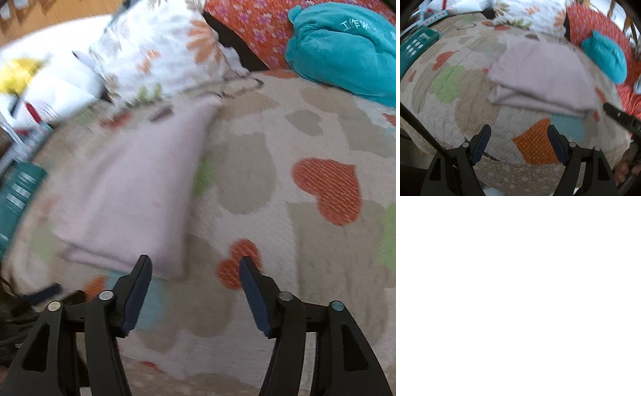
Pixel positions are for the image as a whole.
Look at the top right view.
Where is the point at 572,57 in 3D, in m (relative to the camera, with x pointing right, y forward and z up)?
(0.133, 0.185, 0.108)

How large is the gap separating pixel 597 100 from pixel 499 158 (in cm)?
31.2

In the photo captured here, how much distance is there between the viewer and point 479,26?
320mm

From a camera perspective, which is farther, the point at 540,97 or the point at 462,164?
the point at 540,97

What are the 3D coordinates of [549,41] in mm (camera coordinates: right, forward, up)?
(140, 346, 275)

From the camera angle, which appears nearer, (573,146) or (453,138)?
(573,146)

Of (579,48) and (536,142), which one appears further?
(579,48)

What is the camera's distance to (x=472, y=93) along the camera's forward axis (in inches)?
5.92

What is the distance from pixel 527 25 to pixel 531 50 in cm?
33.7

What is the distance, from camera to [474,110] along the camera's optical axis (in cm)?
13.8

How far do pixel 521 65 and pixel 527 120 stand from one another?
94mm

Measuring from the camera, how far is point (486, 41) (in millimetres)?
258

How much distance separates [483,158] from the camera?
4.59 inches

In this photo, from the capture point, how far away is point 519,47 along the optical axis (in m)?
0.17

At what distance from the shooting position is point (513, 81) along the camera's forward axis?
0.14 meters

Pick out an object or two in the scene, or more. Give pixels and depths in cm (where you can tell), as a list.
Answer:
- quilt (475,108): 14.0 cm
- folded pale pink garment (540,75): 15.3 cm
- teal box (413,48)

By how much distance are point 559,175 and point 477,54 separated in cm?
34.0

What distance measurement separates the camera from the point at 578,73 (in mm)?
165
